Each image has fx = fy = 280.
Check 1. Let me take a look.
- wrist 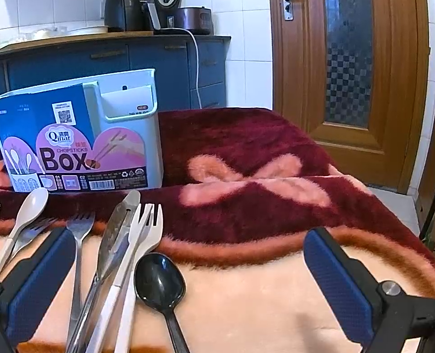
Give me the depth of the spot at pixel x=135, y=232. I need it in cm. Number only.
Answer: 19.8
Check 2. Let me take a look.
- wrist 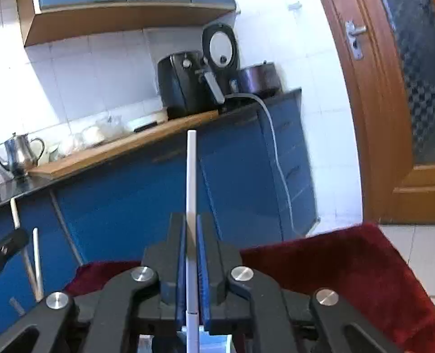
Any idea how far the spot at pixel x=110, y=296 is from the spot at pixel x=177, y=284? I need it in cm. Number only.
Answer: 2.1
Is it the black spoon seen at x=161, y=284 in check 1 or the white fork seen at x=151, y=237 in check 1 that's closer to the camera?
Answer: black spoon
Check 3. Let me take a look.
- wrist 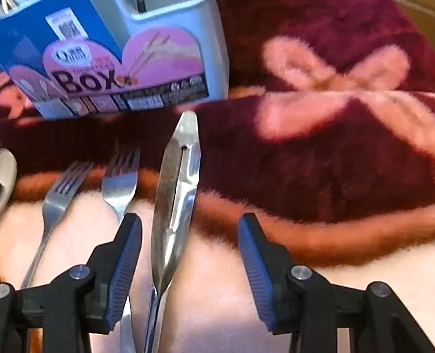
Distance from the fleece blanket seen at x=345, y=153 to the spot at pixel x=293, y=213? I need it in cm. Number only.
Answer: 5.1
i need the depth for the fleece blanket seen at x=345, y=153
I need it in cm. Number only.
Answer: 15.3
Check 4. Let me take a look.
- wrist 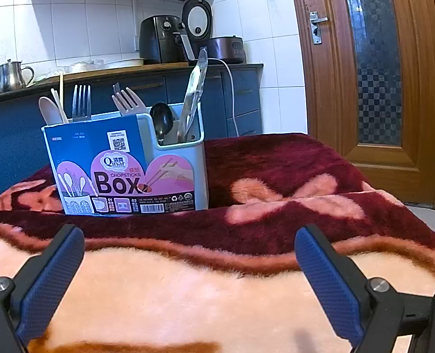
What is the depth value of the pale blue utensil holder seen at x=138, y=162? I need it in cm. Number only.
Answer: 27.7
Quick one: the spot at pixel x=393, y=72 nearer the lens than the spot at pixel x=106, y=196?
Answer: nope
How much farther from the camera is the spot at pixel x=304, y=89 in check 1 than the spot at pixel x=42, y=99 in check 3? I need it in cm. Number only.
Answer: 118.7
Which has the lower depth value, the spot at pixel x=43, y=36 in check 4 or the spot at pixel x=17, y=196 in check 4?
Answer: spot at pixel x=17, y=196 in check 4
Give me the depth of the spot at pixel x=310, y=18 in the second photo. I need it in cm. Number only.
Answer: 115.6
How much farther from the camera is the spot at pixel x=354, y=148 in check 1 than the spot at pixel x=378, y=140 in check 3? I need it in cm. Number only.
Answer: 123.6
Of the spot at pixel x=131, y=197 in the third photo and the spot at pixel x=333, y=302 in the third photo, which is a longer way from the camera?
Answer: spot at pixel x=131, y=197 in the third photo
